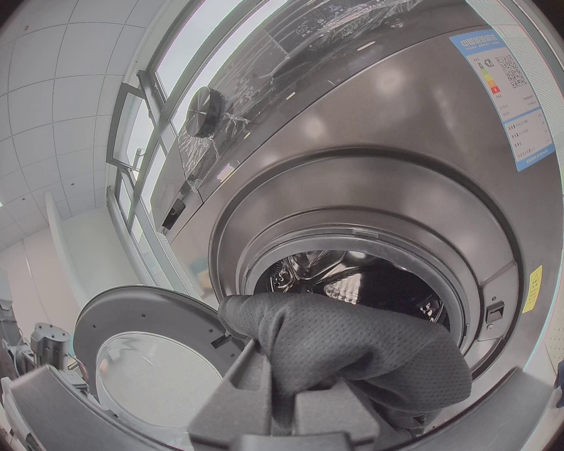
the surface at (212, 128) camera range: 0.164 meters
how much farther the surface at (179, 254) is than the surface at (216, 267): 0.052 meters
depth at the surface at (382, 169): 0.116 meters
